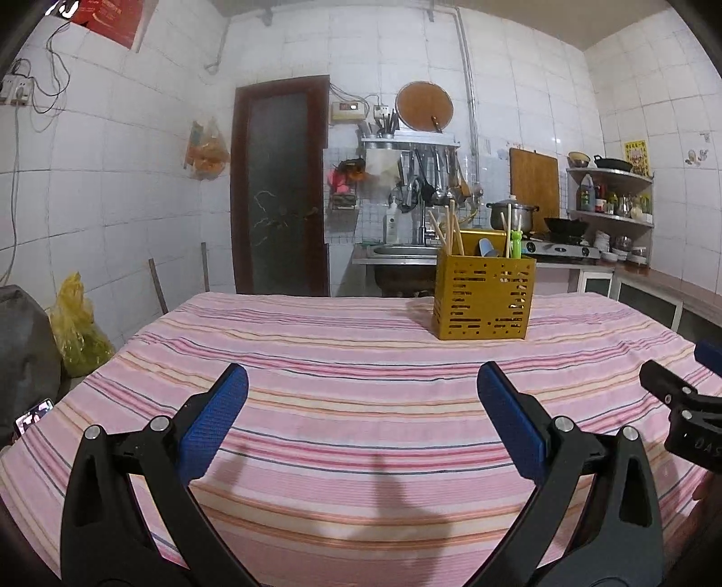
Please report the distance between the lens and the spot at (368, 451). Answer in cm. 19.9 centimeters.
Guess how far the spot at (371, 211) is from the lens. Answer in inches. 64.7 inches.
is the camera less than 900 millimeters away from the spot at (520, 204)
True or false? False.
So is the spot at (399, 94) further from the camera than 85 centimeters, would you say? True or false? True.
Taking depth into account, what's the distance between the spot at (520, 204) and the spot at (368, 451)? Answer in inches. 56.0 inches.
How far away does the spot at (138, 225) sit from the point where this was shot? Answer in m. 1.045 meters.
